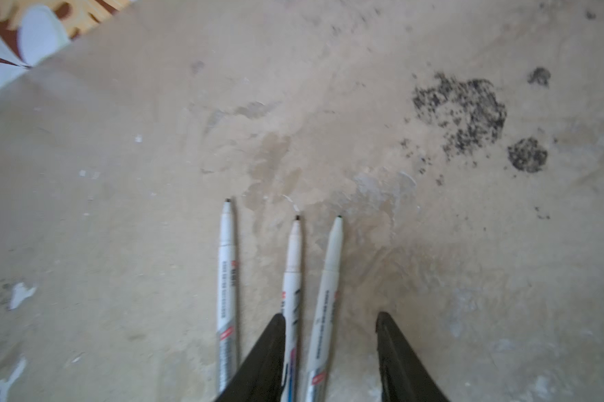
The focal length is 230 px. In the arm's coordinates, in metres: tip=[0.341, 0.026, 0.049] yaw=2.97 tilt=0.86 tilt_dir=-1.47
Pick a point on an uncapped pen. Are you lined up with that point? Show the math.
Uncapped pen: at (329, 272)
Going straight down, the gripper lands at: (346, 315)
Gap right in the picture ≈ -0.009 m
Gap up in the picture ≈ 0.021 m
Picture right, in the arm's axes = (cos(yaw), sin(yaw)) = (cos(2.97), sin(2.97)) = (-0.985, 0.171)
Picture up, in the arm's axes = (-sin(yaw), cos(yaw)) = (-0.171, -0.985)
Move = gap right · picture right + gap up · picture up = -0.009 · (-0.985, 0.171) + 0.021 · (-0.171, -0.985) = (0.005, -0.022) m
New position = tip + move = (0.341, 0.026) + (0.005, -0.022) = (0.346, 0.004) m
Length of the move = √(0.005² + (-0.022)²) = 0.023 m
Lined up (within 0.02 m)? 0.023 ≥ 0.02, so no
